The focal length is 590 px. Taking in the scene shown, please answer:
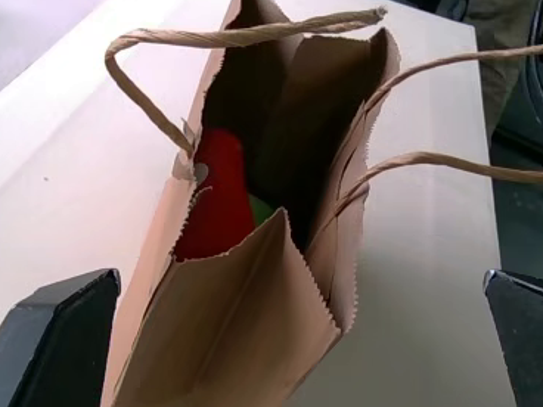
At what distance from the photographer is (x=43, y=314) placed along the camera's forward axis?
0.074m

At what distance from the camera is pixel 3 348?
0.226 ft

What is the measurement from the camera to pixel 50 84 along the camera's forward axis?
0.434m

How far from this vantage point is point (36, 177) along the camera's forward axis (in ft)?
1.182

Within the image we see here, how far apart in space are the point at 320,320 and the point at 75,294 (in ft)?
0.260

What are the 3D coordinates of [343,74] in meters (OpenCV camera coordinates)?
(0.031, -0.056, 0.261)

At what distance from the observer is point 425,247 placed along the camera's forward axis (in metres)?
0.380

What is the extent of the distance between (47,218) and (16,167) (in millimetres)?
52

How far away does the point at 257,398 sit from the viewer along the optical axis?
7.64 inches

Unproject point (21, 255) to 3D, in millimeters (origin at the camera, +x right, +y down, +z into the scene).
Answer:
(-136, 29, 312)

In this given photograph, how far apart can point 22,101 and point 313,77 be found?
248 mm

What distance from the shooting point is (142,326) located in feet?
0.568

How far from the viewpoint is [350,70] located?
260mm

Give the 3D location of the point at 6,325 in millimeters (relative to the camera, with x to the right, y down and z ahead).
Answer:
(-34, 16, 74)

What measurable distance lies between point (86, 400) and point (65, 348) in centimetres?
1.3

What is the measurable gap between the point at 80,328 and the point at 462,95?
52.2 centimetres

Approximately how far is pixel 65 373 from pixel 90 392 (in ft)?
0.040

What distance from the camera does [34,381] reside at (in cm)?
6.4

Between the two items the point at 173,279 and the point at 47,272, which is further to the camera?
the point at 47,272
